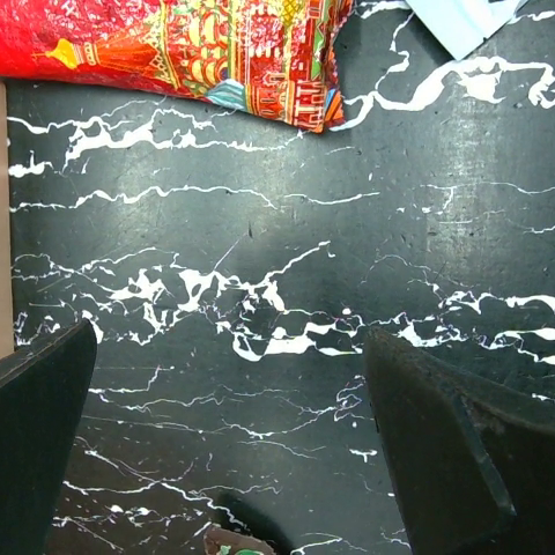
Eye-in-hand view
required lateral move for the red chip bag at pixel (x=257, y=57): right
